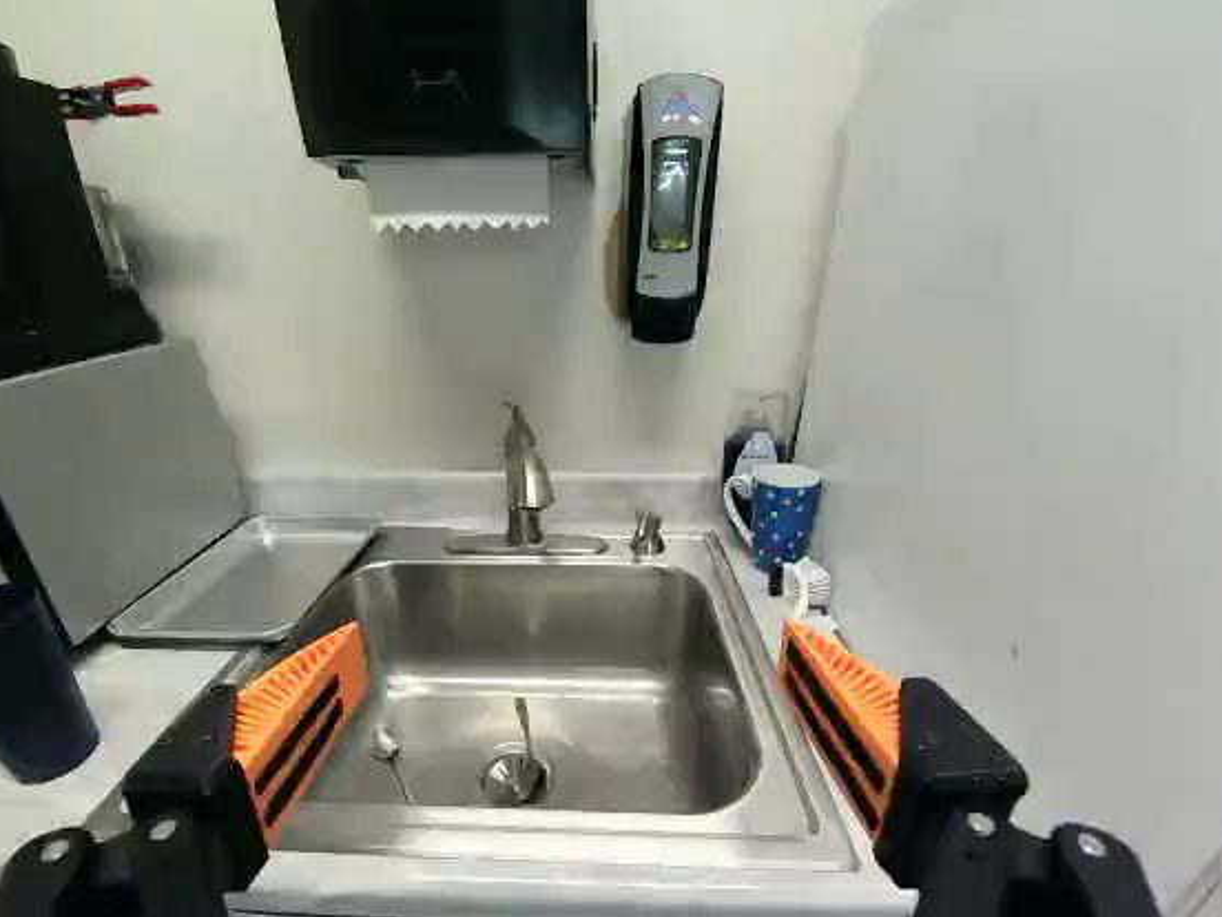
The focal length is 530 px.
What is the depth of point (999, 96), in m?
0.392
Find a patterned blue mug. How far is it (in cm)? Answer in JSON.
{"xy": [784, 492], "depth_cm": 69.9}
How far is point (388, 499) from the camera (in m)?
0.918
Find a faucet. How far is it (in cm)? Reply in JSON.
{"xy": [530, 481], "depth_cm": 61.9}
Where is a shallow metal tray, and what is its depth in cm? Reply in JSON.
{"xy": [244, 592], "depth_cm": 74.5}
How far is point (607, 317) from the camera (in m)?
0.808
